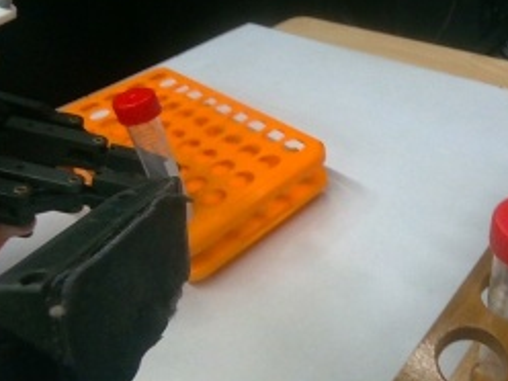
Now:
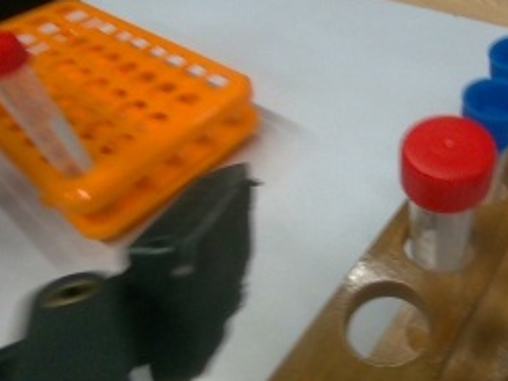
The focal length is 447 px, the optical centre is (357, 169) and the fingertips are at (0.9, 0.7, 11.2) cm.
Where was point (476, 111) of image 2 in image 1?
out of view
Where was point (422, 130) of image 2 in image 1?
out of view
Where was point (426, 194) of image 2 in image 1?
out of view
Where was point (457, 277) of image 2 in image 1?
out of view
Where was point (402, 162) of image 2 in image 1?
[493, 230]
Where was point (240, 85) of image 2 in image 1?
[316, 149]
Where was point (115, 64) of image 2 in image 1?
[204, 127]
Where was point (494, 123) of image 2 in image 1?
out of view
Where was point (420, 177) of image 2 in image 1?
out of view
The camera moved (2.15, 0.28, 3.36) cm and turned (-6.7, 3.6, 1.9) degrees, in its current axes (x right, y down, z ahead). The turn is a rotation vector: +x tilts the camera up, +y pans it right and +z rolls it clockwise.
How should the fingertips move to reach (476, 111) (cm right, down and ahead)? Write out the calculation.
Match in image 1: out of view, so can't triangulate
Depth ≈ 11.4 cm
Right of the camera = (x - centre x) · depth / focal length = (476 - 357) · 11.4 / 447 = 3.0 cm
Down from the camera = (y - centre y) · depth / focal length = (111 - 169) · 11.4 / 447 = -1.5 cm
From the fingertips = (right, down, depth) - fingertips = (3.0, -1.5, 11.4) - (0.9, 0.7, 11.2) = (2.1, -2.2, 0.2) cm
Is that point where the fingertips would close? no
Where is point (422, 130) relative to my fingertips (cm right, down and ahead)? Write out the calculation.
Match in image 1: out of view, so can't triangulate
Depth ≈ 10.0 cm
Right of the camera = (x - centre x) · depth / focal length = (422 - 357) · 10.0 / 447 = 1.5 cm
Down from the camera = (y - centre y) · depth / focal length = (130 - 169) · 10.0 / 447 = -0.9 cm
From the fingertips = (right, down, depth) - fingertips = (1.5, -0.9, 10.0) - (0.9, 0.7, 11.2) = (0.6, -1.6, -1.2) cm
Is that point where the fingertips would close? no
